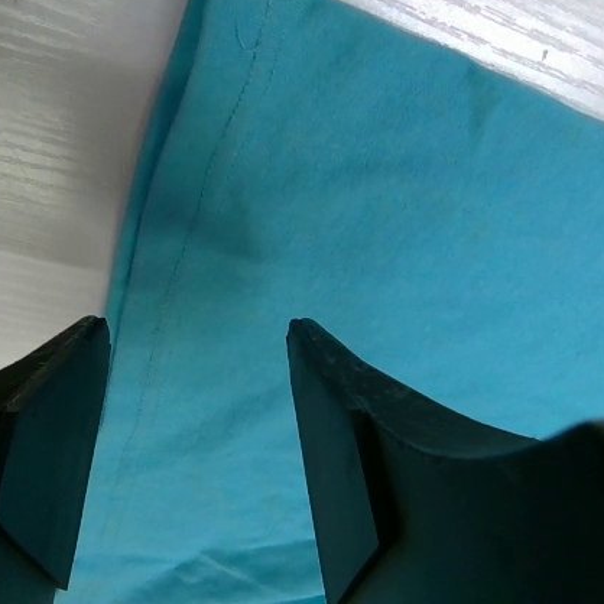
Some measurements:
Advance the TCP 2.4in along its approach direction: would it remain short of the turquoise cloth near (346, 177)? -> nope
Can you confirm the turquoise cloth near (346, 177) lies to the right of the end effector? -> yep
